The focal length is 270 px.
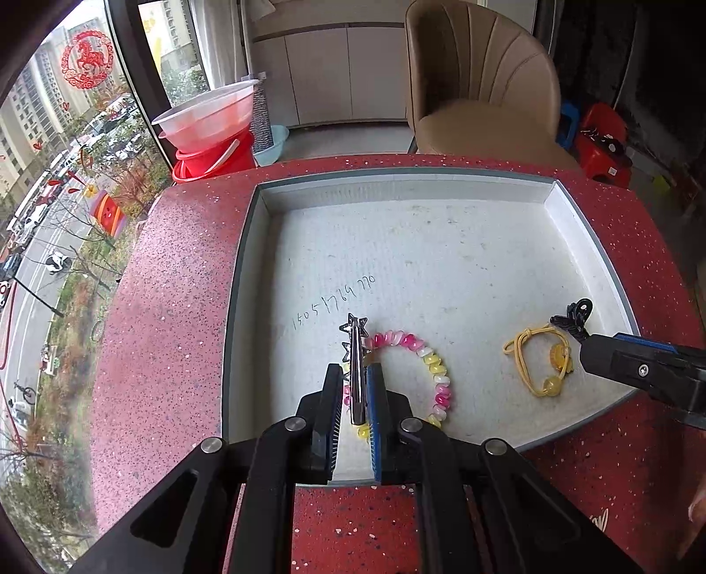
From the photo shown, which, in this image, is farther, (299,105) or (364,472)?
(299,105)

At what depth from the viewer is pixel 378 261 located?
195mm

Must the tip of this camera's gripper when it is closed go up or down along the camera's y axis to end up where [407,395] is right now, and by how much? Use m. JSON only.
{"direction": "down", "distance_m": 0.020}

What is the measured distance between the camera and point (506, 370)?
15.2 cm

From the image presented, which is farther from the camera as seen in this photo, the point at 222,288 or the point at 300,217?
the point at 300,217

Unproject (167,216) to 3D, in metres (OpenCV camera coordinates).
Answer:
(-0.215, -0.097, 0.244)

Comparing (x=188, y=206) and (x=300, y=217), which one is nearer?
(x=300, y=217)

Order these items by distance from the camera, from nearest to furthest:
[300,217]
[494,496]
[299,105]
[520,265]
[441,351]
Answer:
[494,496], [441,351], [520,265], [300,217], [299,105]

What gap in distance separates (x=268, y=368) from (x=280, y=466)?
0.352ft

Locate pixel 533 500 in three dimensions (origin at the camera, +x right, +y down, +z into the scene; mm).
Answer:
(43, 48, 42)

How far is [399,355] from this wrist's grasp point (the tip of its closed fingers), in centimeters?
4.0

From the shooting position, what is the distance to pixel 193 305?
0.620 feet

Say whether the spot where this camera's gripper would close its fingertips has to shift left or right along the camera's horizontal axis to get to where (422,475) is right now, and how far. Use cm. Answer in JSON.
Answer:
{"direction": "right", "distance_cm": 1.7}

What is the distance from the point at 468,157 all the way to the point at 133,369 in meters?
0.40

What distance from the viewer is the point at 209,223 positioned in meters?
0.23

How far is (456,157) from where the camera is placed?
27.1 cm

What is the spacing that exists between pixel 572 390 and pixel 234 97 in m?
0.95

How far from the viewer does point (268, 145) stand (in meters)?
1.11

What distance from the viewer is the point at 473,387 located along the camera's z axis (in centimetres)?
14.9

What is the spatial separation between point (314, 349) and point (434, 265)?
0.10 meters

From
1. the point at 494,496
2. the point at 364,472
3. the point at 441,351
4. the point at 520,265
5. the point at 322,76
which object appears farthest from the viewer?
the point at 322,76

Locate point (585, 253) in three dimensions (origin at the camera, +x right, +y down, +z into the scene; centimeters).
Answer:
(20.9, -4.4, 17.9)

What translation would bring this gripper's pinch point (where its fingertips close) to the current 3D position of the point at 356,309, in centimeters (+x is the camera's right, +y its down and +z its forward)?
(0.0, -3.0, 4.7)

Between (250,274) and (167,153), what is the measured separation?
1.08m

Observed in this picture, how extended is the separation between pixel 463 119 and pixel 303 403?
2.481 ft

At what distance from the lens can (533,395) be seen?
0.14 metres

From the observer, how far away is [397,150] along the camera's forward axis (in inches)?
46.20
